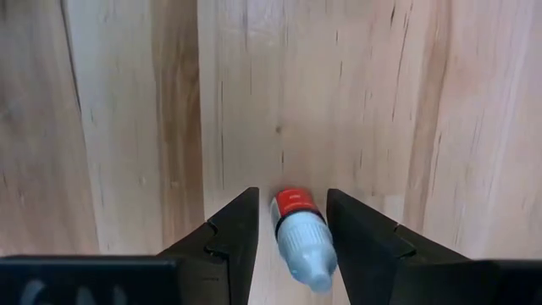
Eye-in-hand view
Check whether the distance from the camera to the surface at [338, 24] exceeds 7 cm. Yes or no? Yes.
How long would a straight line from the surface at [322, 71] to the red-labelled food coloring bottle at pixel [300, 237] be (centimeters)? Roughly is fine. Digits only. 6
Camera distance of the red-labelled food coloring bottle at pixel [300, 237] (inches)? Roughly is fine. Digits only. 3
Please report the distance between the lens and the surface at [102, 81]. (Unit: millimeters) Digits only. 101
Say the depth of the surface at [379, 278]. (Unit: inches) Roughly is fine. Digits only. 3
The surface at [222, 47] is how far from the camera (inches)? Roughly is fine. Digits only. 4
